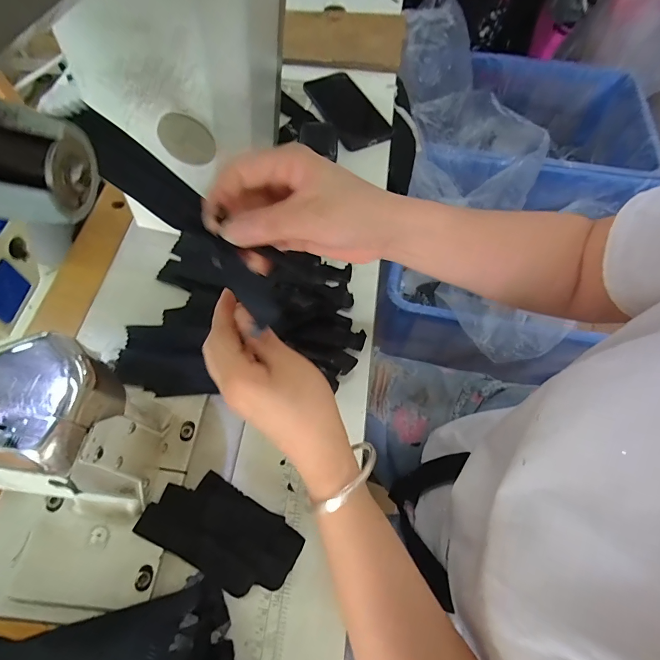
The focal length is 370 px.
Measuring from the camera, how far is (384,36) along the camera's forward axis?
0.65 m

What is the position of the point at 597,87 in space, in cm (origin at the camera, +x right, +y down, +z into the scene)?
(69.8, -63.3, 96.7)

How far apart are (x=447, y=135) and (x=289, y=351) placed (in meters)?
0.72

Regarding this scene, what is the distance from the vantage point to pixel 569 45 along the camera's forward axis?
1.55 m

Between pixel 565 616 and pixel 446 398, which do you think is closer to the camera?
pixel 565 616

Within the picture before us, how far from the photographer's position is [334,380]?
366 mm

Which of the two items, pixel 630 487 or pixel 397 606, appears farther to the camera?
pixel 397 606

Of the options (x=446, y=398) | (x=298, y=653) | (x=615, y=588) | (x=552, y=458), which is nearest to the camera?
(x=615, y=588)

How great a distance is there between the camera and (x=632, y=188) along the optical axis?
74.7 centimetres

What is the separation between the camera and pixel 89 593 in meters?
0.28

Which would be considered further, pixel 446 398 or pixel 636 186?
pixel 636 186

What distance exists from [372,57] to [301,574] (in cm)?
71.9

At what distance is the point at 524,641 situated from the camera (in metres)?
0.20

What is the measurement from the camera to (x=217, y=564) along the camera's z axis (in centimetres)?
29.8

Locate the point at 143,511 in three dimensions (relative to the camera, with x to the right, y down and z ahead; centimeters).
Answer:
(-15.1, 14.8, 30.1)

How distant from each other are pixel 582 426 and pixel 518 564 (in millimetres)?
88

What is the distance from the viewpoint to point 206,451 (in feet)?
1.10

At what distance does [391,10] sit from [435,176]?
1.081ft

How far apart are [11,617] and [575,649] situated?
14.42 inches

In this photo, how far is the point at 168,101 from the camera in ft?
0.93

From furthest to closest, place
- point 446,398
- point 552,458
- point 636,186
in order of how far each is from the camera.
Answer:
point 636,186 → point 446,398 → point 552,458

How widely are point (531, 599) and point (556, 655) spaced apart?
0.02 m

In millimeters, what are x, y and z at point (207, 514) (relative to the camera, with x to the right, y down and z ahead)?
(-102, 153, 308)
